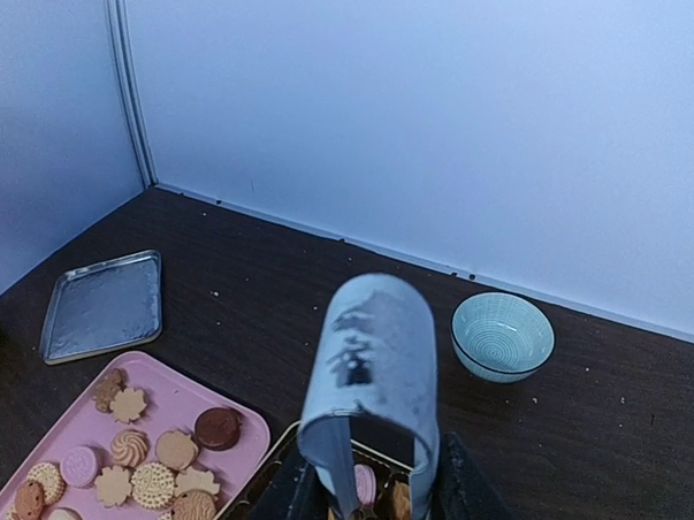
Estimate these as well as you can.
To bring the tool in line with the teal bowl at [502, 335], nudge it right.
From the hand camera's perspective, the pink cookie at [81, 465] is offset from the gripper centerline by 21 cm down.
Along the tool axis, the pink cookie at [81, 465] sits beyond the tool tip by 8 cm.
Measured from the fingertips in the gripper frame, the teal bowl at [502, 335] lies 14 cm to the right, 18 cm down and 28 cm forward.
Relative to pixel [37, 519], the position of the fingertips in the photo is higher.
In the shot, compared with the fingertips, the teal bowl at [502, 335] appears higher.
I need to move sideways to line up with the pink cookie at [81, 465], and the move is 28 cm to the left.
